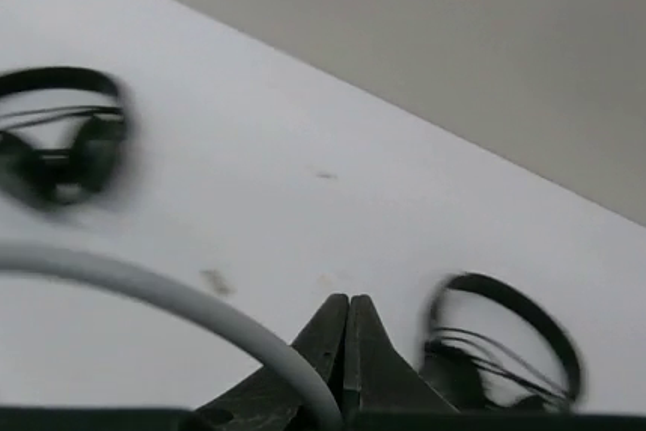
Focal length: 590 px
Input: Of the two objects the small headset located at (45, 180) and the padded earcup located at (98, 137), which is shorter lengthwise in real life?
Output: The padded earcup
Input: Using the wrist camera's axes, express the position of the small headset located at (45, 180) relative to the padded earcup located at (98, 137) as left/right, up/down and forward/back distances. (Unit: centimeters)
Output: Left 3.9 cm, down 3.6 cm and back 1.1 cm
